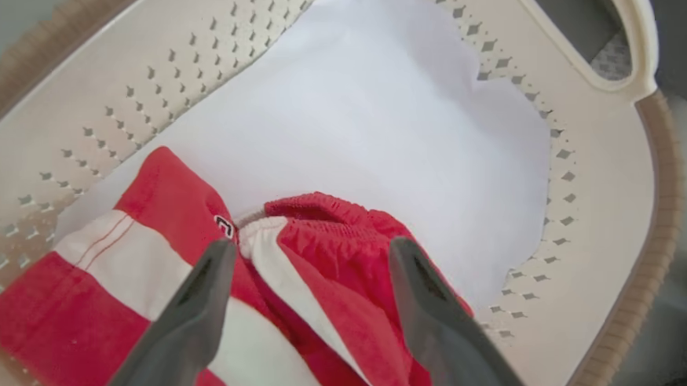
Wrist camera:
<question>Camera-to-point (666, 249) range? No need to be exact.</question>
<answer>about 0.17 m</answer>
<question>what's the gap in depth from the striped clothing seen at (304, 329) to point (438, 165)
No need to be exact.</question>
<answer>about 0.09 m</answer>
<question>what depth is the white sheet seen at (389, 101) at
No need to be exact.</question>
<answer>about 0.25 m</answer>
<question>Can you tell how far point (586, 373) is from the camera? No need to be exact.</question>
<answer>about 0.16 m</answer>
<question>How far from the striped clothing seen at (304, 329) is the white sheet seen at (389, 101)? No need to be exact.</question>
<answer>about 0.16 m</answer>
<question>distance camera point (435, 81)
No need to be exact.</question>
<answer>about 0.25 m</answer>
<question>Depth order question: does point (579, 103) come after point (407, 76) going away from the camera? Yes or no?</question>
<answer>no</answer>
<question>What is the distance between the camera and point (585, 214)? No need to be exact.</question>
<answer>about 0.22 m</answer>
